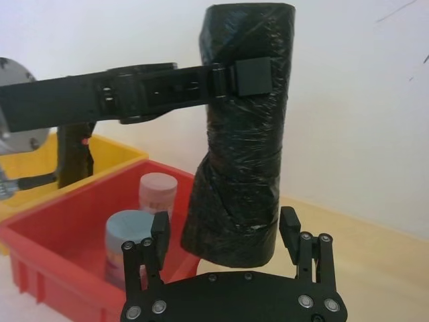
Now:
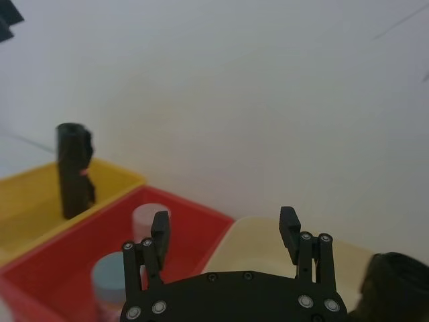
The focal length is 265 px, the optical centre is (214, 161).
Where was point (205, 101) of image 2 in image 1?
hidden
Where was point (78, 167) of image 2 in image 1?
[80, 134]
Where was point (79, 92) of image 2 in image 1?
[78, 67]
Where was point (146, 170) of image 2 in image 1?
[145, 149]
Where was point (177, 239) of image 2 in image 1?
[178, 214]
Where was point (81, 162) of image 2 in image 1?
[84, 128]
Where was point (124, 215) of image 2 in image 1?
[126, 186]
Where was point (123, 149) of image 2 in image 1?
[121, 128]
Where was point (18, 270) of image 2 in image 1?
[21, 224]
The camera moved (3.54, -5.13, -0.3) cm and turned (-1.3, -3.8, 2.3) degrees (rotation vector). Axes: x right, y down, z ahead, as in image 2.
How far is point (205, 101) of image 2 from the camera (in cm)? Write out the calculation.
Match in image 1: hidden, so can't triangulate
Estimated depth ≈ 46.1 cm
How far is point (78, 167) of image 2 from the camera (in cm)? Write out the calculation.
Match in image 1: (80, 134)
Lens distortion: small
With the camera's turn undone = (80, 134) rotated by (1.3, 3.8, -2.3) degrees = (100, 134)
Parallax in y = 134 - 167 = -33 px
Pixels from centre = 134 - 161 = -27 px
Depth = (focal length · move down - pixels from centre · move ahead) / parallax = (265 · (-5.13) - (-27) · (-0.3)) / (-33) = (-1359.45 - 8.1) / (-33) = -1367.55 / (-33) = 41.4 cm
